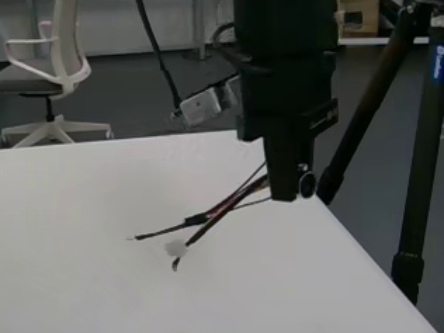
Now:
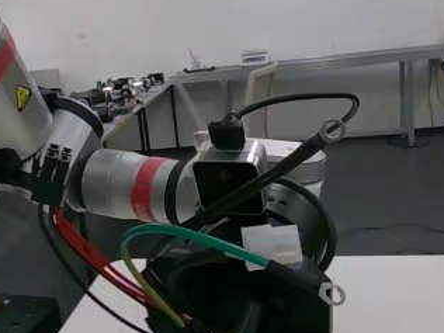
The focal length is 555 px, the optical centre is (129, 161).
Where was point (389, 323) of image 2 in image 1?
[198, 181]
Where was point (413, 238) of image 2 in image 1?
hidden
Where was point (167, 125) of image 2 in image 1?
out of view
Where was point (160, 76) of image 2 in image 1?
out of view
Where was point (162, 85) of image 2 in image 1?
out of view
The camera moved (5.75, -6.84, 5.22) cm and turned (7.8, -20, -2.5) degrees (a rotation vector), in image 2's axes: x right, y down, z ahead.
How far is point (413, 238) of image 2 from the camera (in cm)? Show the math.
Same point in image 1: hidden, so can't triangulate
Depth ≈ 266.7 cm
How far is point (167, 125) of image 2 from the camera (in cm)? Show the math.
Same point in image 1: out of view, so can't triangulate
Depth ≈ 476.1 cm
